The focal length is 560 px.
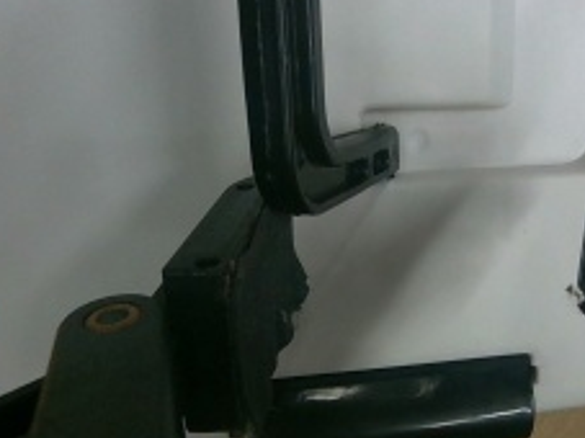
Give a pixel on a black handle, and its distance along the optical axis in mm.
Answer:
(279,68), 67 mm

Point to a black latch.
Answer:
[398,410]

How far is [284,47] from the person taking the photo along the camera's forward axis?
0.220ft

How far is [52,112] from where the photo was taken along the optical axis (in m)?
0.13

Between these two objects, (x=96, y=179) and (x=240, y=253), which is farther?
(x=96, y=179)

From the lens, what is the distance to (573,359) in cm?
13.6

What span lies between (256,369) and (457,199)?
68 millimetres

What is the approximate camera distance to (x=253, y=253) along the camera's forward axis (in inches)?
3.16

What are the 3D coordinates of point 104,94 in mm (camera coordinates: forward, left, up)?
(127, 39, 27)

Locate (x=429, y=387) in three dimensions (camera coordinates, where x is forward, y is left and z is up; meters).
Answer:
(0.134, -0.033, -0.041)

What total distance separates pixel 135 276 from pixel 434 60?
0.08 metres

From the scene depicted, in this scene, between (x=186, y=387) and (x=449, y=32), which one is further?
(x=449, y=32)

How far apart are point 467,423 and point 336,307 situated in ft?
0.14

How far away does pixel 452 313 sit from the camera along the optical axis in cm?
13.4

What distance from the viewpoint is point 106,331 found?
73 mm

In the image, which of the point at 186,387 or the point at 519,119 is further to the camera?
the point at 519,119

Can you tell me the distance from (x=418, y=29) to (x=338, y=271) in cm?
5.8

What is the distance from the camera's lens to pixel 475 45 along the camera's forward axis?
11.9 centimetres

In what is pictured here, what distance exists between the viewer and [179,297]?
0.07m
